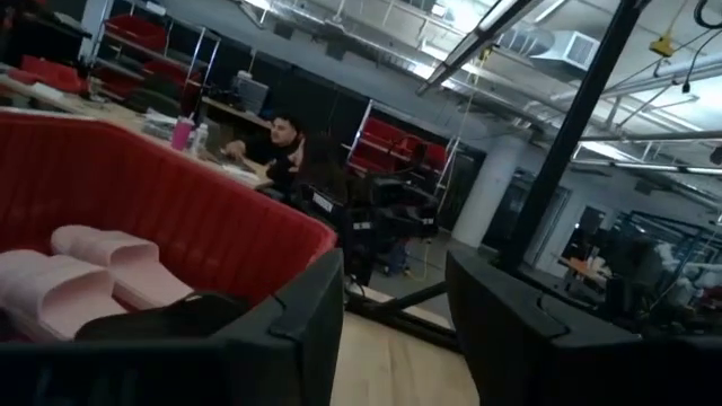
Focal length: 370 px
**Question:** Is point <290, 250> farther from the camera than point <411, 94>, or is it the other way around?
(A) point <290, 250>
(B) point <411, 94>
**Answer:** B

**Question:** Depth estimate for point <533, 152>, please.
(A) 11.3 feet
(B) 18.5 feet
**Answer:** B

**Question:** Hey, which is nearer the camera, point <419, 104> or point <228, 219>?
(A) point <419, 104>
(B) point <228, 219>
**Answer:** B

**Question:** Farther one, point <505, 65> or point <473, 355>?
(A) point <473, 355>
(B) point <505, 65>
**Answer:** B

